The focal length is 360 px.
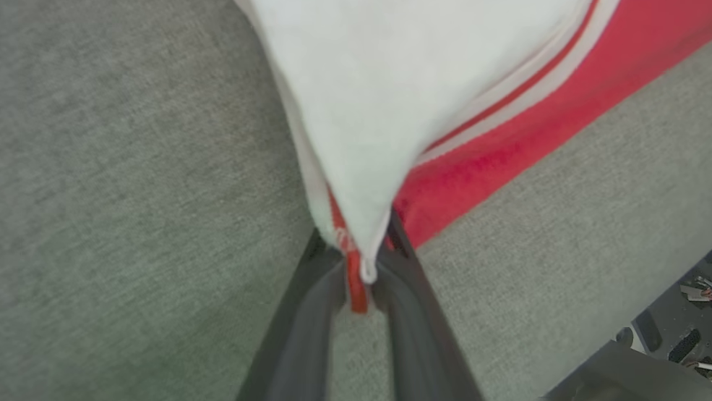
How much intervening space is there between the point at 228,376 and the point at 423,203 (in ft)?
0.247

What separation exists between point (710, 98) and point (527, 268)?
0.106 m

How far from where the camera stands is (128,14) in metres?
0.081

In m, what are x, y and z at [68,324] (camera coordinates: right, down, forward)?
(-0.074, 0.032, 0.087)

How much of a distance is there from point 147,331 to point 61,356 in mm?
22

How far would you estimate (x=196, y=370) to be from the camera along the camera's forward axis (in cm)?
9.9

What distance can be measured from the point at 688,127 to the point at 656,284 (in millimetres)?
66

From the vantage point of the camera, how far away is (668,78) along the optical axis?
129 mm

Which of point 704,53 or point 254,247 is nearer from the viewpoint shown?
point 254,247

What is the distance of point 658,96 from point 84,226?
0.191 m

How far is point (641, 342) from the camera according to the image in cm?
38.0

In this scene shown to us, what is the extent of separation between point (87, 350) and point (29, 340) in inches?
0.55

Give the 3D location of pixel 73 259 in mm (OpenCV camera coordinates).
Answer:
(-71, 15, 85)

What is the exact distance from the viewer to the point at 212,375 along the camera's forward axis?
100mm

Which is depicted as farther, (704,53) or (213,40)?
(704,53)

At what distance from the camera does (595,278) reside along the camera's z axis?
136mm

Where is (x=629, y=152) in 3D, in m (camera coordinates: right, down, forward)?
(0.100, -0.018, 0.128)

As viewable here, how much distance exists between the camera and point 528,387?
137mm

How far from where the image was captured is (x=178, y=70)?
8.5 centimetres

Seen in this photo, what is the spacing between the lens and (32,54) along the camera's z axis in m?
0.077

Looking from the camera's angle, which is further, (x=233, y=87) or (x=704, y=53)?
(x=704, y=53)
